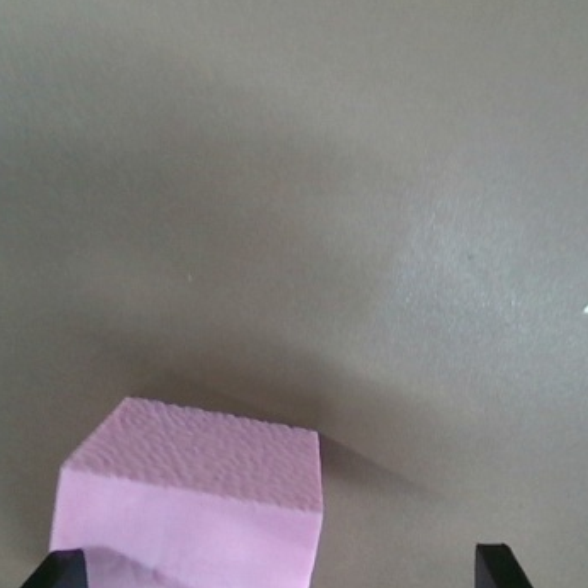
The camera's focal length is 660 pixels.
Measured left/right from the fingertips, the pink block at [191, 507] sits 0.8in to the left.
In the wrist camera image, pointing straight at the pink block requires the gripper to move up.
